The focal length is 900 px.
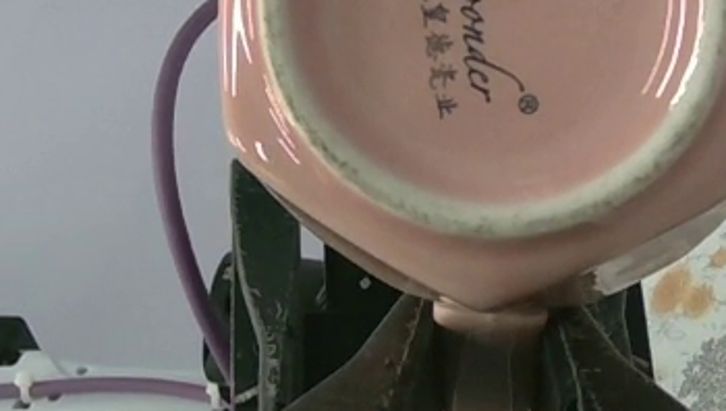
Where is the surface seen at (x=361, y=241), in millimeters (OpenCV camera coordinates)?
(0, 4, 100)

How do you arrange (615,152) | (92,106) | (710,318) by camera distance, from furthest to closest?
(92,106) > (710,318) > (615,152)

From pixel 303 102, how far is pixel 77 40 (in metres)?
0.723

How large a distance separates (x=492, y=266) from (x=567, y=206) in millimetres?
11

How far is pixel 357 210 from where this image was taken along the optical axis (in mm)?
98

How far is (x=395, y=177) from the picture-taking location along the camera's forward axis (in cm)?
9.6

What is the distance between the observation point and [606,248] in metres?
0.096

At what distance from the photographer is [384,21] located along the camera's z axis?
95 millimetres

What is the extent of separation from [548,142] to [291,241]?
0.188 metres

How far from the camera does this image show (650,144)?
0.299ft

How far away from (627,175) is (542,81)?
0.044ft

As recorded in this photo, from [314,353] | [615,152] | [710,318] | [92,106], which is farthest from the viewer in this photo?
[92,106]

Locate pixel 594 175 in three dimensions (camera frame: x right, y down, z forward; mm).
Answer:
(25, -3, 92)

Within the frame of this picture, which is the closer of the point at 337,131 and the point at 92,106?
the point at 337,131

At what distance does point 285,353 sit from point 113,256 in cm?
59.7

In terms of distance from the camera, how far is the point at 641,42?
9.0 centimetres

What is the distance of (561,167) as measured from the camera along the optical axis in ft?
0.306

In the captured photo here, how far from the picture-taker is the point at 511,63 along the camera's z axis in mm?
93

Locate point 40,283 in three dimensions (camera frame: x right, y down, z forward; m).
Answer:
(-0.275, 0.067, 0.829)

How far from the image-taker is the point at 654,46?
9.0 cm

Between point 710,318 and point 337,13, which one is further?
point 710,318

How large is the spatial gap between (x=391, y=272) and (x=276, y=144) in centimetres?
2.0

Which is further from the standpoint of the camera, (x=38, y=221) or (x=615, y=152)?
(x=38, y=221)
